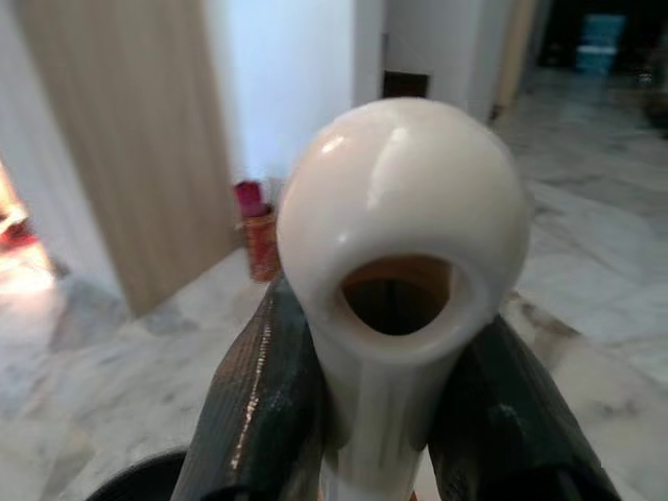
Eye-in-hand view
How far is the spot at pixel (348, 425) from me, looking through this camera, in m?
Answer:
0.069 meters
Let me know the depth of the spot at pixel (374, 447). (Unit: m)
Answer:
0.072 meters
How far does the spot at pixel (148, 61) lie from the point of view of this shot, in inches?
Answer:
38.5 inches
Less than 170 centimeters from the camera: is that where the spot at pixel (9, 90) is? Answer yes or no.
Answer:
yes
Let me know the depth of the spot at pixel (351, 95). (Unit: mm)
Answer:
969 millimeters
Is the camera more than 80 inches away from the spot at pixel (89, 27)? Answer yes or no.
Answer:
no
